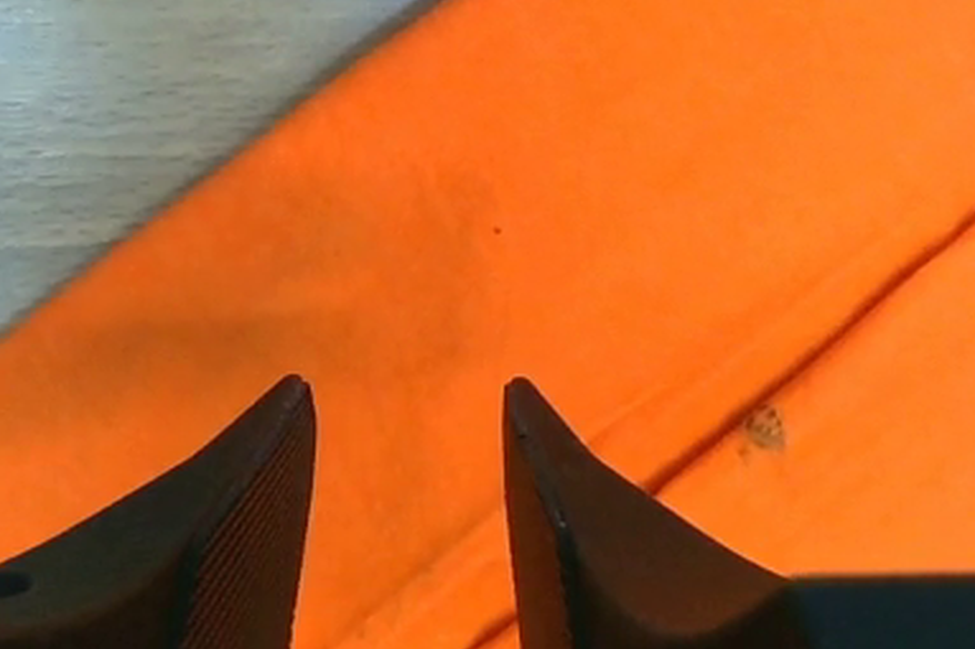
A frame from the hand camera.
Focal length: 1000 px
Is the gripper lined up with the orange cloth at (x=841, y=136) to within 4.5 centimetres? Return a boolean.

false

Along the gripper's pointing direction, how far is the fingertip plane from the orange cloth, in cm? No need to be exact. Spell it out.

seven centimetres

